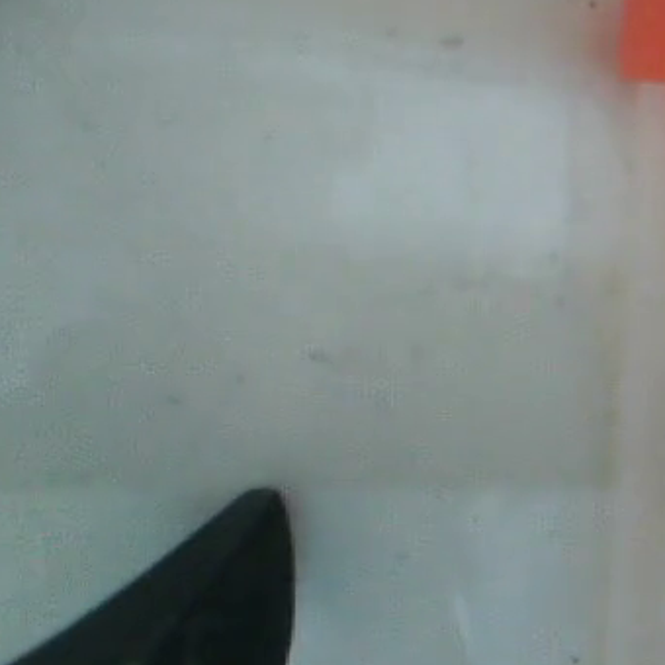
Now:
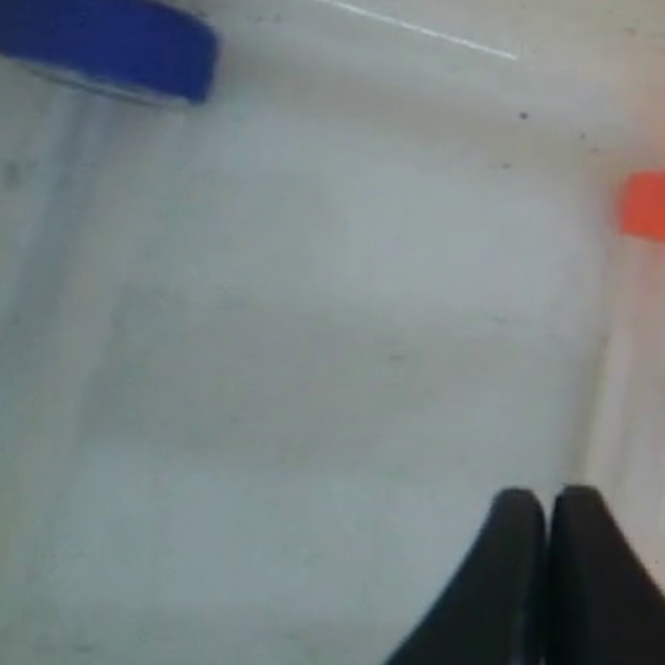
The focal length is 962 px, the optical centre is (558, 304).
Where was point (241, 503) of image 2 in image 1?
[15, 614]
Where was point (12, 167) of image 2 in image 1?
out of view
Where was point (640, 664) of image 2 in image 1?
on the gripper
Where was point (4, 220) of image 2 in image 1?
out of view
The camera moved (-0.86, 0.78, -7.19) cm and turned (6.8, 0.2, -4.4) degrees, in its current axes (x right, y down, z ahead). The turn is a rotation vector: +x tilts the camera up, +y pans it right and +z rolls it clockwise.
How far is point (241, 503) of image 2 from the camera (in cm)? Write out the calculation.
In image 1: (15, 614)
Lens distortion: small
Without the rotation = (15, 614) rotated by (-6.8, -0.2, 4.4) degrees = (-42, 701)
Shift in x = -42 - 241 = -283 px
Pixels from centre = -42 - 558 = -600 px
Depth = (focal length * move right - pixels from centre * move ahead) / shift = (962 * (-0.86) - (-600) * (-7.19)) / (-283) = (-827.32 - 4314) / (-283) = -5141.32 / (-283) = 18.2 cm
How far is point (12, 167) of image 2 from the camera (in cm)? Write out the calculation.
In image 1: out of view, so can't triangulate
Depth ≈ 16.4 cm
